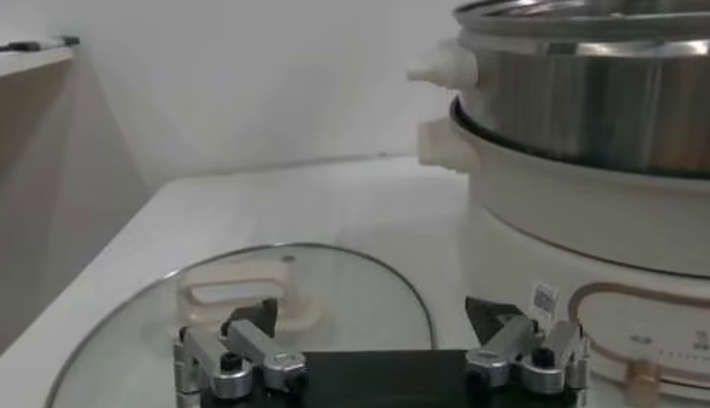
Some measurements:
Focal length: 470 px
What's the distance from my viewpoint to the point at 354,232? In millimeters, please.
About 511 mm.
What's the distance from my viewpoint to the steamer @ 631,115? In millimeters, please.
About 219 mm.
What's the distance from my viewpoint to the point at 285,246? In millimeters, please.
About 486 mm.
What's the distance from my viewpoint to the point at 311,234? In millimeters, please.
About 517 mm.
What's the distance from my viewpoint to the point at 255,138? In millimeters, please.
About 697 mm.
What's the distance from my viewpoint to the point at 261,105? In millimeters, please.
About 675 mm.
